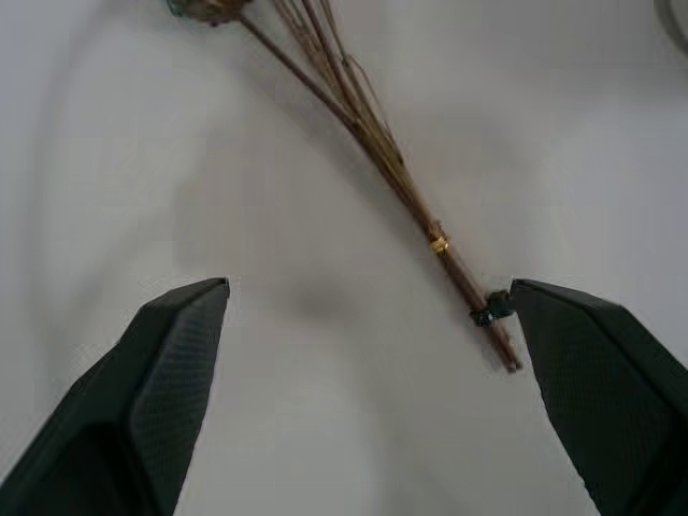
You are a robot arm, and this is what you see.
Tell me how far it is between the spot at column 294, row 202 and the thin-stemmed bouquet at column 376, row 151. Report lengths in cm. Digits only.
3.5
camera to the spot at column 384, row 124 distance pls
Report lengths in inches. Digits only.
6.0
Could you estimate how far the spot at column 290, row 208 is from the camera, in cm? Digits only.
15.7
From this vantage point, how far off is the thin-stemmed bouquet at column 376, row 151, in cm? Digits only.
15.0
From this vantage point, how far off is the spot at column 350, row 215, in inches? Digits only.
6.1
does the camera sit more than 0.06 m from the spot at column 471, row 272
yes
